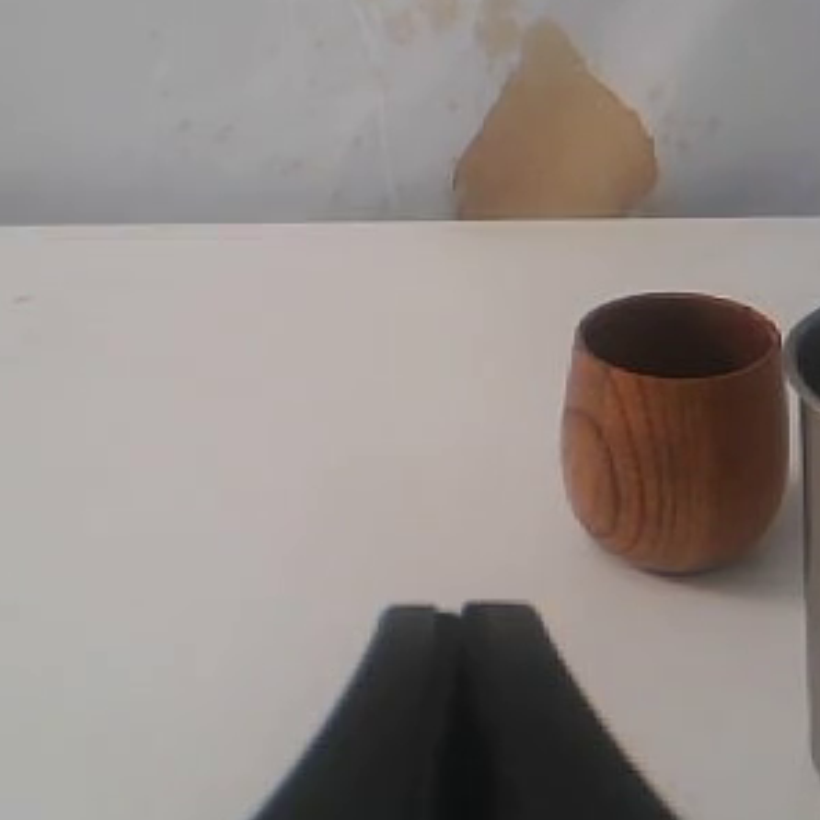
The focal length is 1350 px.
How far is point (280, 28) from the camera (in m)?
0.712
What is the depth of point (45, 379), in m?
0.580
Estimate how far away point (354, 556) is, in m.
0.459
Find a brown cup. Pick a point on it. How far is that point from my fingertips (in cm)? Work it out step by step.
Where the fingertips would meet: pixel (454, 680), depth ≈ 12.0 cm
Brown cup: pixel (675, 418), depth ≈ 40.4 cm
Forward = object depth - fingertip depth = 40.4 - 12.0 = 28.4 cm
Right of the fingertips ≈ 7.0 cm
Down from the fingertips ≈ -0.2 cm
Straight-line distance = √(forward² + right² + down²) = √(28.4² + 7.0² + (-0.2)²) = 29.3 cm
